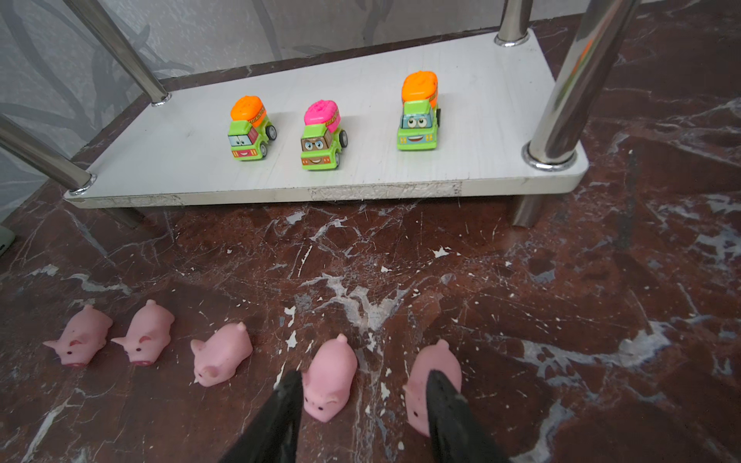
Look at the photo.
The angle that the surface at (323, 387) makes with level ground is 9°.
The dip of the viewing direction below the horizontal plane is 53°.
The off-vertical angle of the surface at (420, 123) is 20°.
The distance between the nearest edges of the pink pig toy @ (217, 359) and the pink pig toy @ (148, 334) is 4.8 centimetres.
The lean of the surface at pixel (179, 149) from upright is 89°.
